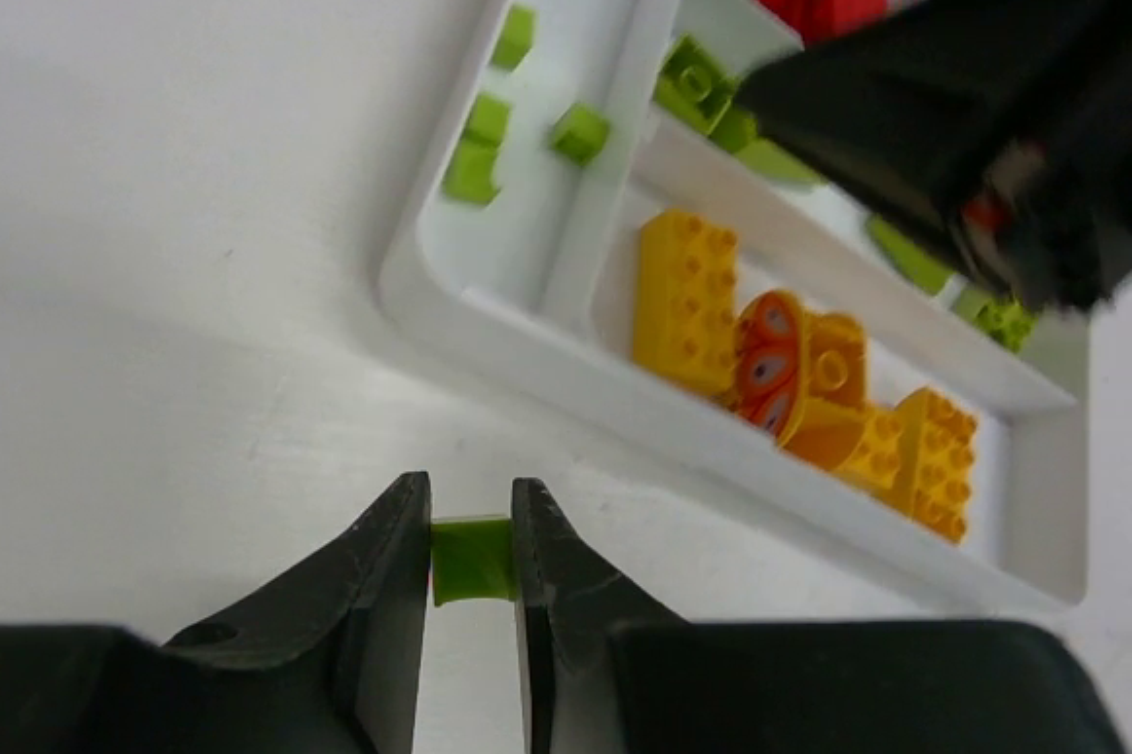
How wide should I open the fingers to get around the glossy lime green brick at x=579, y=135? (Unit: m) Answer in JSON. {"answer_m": 0.019}
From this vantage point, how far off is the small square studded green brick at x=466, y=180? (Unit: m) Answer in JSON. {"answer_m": 0.258}
